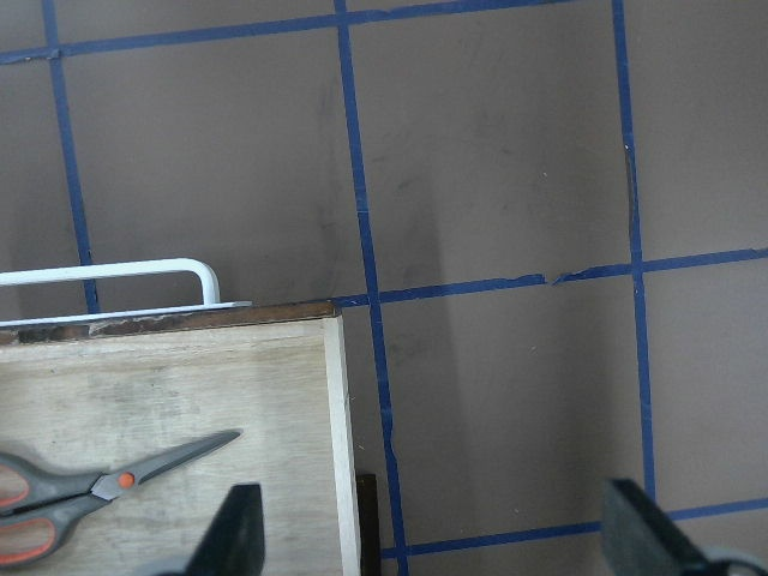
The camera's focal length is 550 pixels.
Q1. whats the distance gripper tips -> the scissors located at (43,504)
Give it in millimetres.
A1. 323 mm.

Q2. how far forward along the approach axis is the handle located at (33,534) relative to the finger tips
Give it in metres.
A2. 0.190 m.

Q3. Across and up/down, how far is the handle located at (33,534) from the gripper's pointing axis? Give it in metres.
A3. Left by 0.243 m, then down by 0.120 m.

